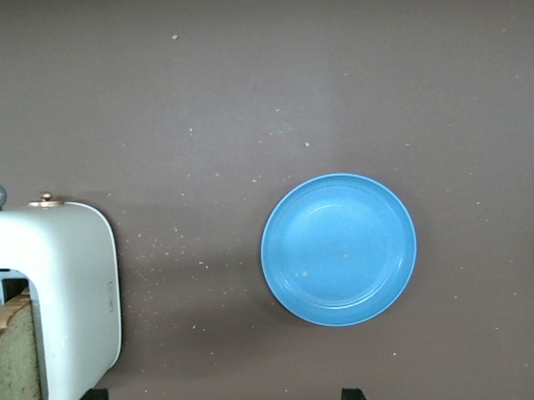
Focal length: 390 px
If the picture stays fixed, which way must the frame move to put the white toaster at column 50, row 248 in the centre, left or right? Answer: left
If you push the white toaster sideways from its right side, as seen from the camera, does it move away from the gripper or toward the gripper? Answer: away from the gripper
